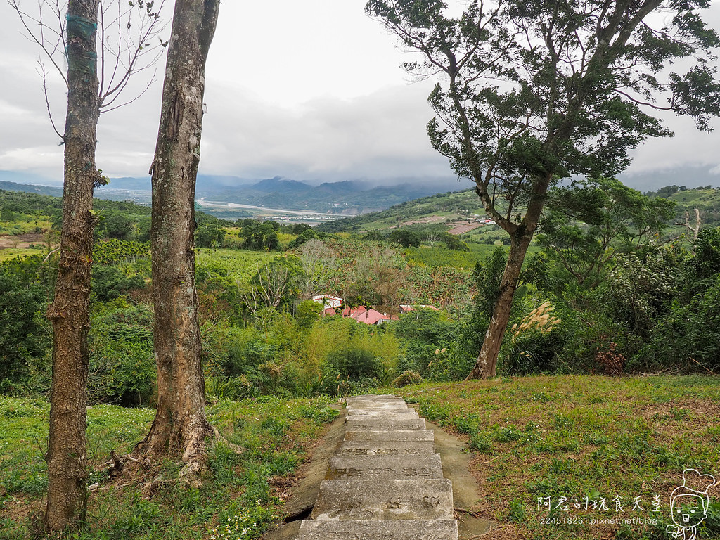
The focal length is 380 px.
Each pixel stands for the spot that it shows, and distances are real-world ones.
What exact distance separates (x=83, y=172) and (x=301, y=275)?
34.6m

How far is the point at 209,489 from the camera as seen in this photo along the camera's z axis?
12.1 feet

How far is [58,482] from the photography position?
114 inches

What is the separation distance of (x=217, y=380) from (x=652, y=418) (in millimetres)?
10795

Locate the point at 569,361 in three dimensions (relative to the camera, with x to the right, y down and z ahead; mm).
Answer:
(5491, 2382, 9891)

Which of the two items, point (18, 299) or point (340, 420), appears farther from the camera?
point (18, 299)

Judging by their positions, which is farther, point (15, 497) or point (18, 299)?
point (18, 299)

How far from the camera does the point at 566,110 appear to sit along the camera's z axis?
809 centimetres

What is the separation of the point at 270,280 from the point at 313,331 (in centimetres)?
1934

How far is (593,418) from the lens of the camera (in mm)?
4422

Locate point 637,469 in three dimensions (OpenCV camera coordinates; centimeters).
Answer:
(229, 164, 312)

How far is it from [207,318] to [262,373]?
5.31 meters

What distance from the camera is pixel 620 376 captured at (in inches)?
321

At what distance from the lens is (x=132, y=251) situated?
160ft

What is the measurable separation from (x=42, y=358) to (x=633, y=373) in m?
19.7

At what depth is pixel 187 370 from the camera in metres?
4.21

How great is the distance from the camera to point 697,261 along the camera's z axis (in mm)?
8336

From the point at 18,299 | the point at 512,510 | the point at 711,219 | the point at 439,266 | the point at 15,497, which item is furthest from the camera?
the point at 439,266

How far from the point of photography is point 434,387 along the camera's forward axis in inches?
358

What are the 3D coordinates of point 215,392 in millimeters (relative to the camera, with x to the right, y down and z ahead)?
(-4076, 3461, 10664)

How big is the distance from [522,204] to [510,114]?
214cm

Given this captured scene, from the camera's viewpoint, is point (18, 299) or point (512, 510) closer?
point (512, 510)

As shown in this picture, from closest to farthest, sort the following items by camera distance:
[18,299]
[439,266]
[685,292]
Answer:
[685,292] < [18,299] < [439,266]
